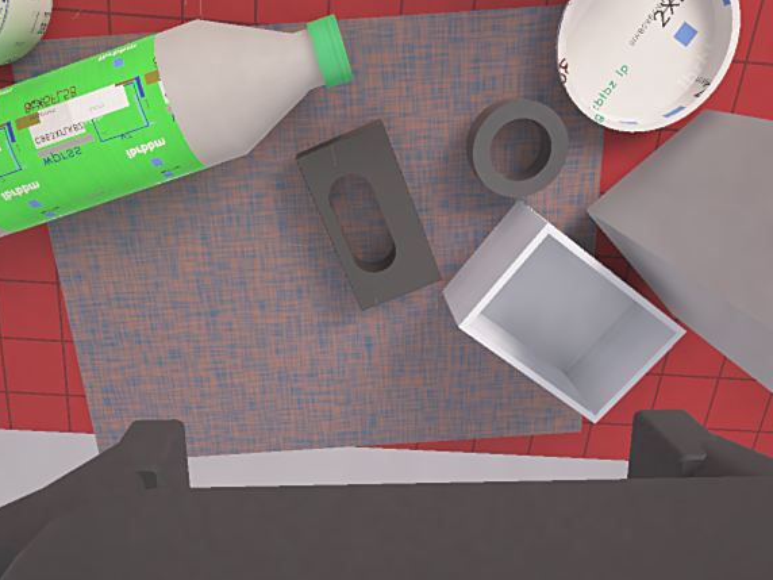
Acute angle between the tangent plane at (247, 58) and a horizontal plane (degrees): 34 degrees
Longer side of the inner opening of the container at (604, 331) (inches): 3.6 inches
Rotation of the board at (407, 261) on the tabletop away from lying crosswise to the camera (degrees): 69 degrees
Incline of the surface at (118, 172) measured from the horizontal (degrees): 36 degrees
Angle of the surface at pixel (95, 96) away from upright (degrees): 63 degrees
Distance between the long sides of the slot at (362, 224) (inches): 1.0 inches
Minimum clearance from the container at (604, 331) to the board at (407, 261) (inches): 0.4 inches
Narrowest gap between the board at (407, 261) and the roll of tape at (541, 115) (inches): 1.4 inches
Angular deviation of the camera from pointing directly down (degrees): 21 degrees
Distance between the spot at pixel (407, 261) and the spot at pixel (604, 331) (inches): 5.2 inches
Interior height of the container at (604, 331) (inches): 1.9 inches
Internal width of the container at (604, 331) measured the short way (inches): 2.4 inches
